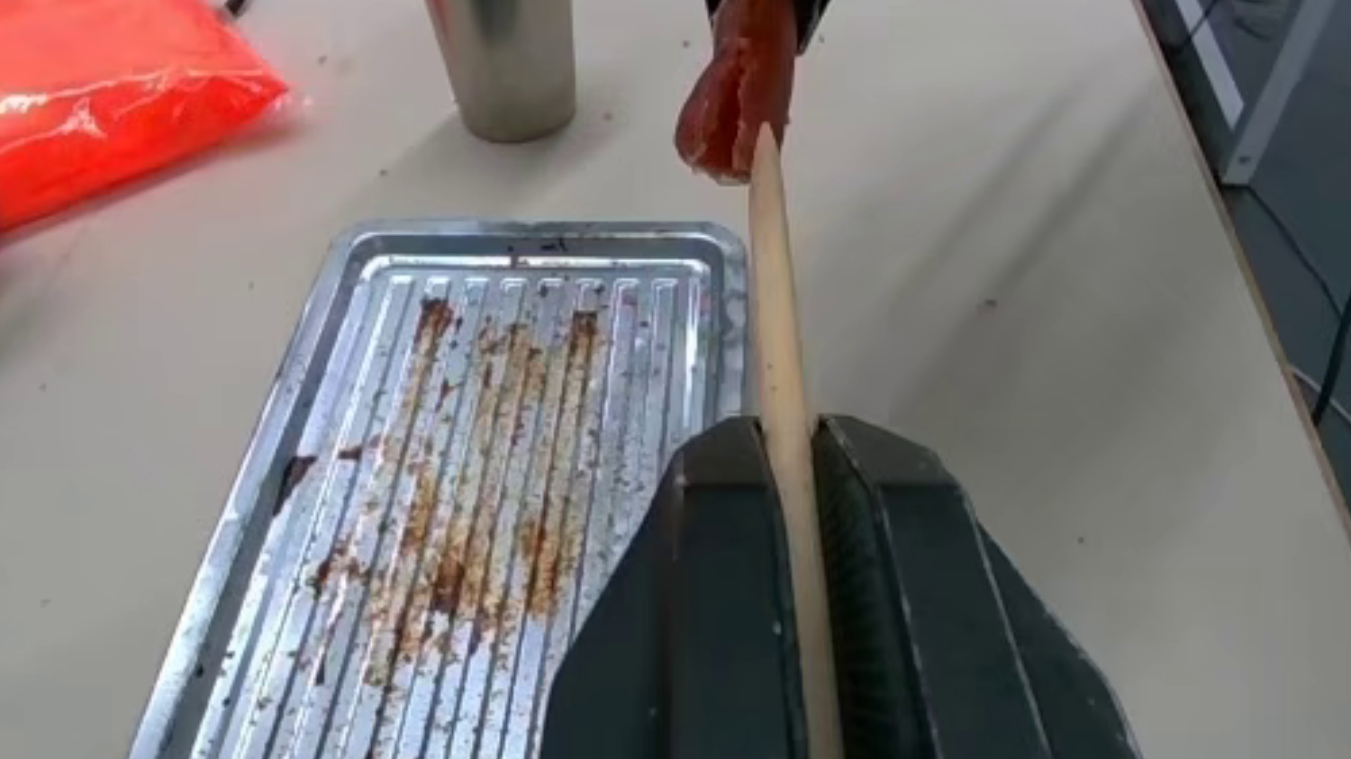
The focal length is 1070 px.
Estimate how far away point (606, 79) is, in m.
0.429
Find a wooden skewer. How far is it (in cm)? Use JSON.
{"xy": [779, 349], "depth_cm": 9.9}
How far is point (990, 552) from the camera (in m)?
0.072
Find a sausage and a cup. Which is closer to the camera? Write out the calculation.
Sausage: pixel (744, 93), depth ~ 16.4 cm
Cup: pixel (509, 44), depth ~ 36.8 cm
Comparison: 16.4 < 36.8
Closer: sausage
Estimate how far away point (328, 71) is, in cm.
44.0
